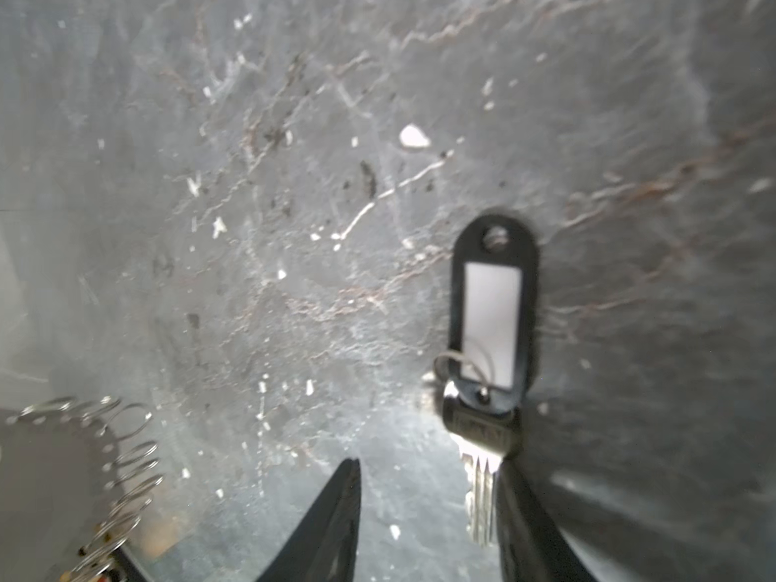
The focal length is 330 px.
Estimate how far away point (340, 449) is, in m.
0.135
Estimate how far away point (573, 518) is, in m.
0.087
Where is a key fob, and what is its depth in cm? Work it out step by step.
Pixel: (496, 248)
Opposite edges: (488, 414), (497, 214)
Size in pixels = √((497 - 488)² + (414 - 214)²) = 200 px
Physical size ≈ 5.0 cm
Distance = focal length · physical size / size in pixels = 330 · 5.0 / 200 = 8.2 cm
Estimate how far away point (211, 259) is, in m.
0.160
